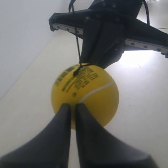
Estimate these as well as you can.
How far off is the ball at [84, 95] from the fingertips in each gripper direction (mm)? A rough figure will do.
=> 7 millimetres right, 15 millimetres up, 13 millimetres forward.
